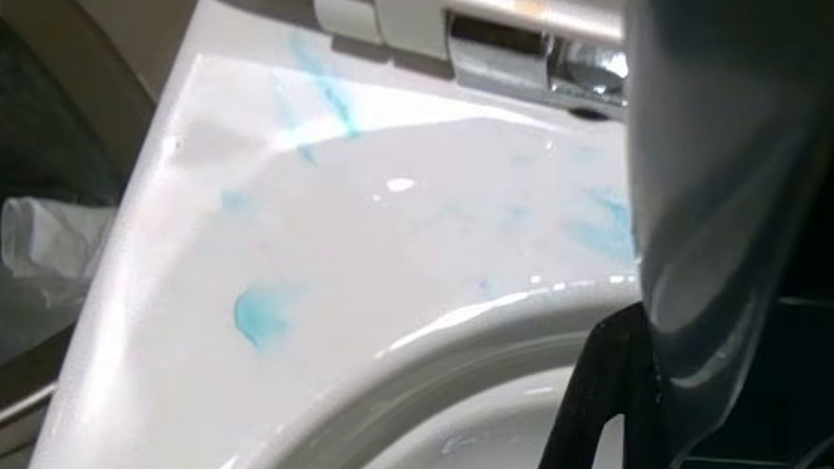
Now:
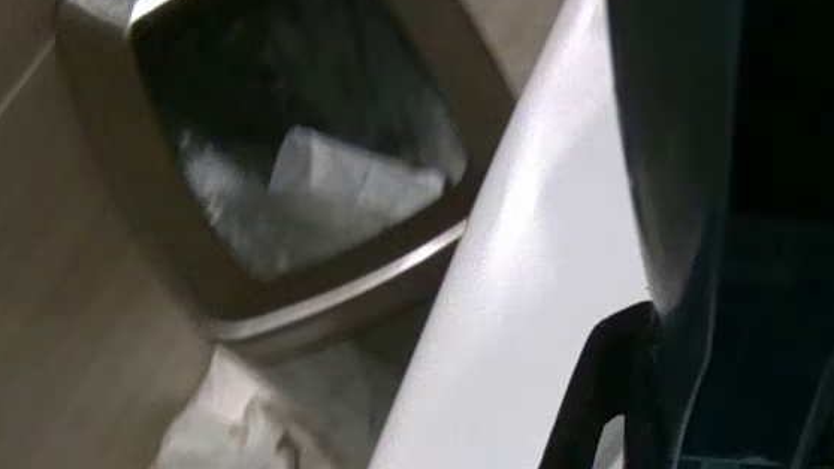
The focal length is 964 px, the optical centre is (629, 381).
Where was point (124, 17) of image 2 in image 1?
out of view
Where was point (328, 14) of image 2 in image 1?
[15, 79]
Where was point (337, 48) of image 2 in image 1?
[37, 110]
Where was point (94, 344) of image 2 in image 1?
out of view
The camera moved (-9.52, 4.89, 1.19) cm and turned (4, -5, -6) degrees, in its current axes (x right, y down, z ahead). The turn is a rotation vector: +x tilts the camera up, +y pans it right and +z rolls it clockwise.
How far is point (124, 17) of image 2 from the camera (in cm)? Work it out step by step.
Same point in image 1: out of view, so can't triangulate
Depth by eye ≈ 46.2 cm
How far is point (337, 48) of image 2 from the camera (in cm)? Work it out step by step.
Same point in image 1: (37, 110)
Lens distortion: small
With the camera's turn undone = (37, 110) rotated by (-4, 5, 6) degrees = (182, 140)
Shift in x = 182 − 337 = -155 px
Pixels from centre = 182 − 629 = -447 px
Depth = (focal length × move right − pixels from centre × move ahead) / shift = (964 × (-9.52) − (-447) × 1.19) / (-155) = (-9177.28 − (-531.93)) / (-155) = -8645.35 / (-155) = 55.8 cm
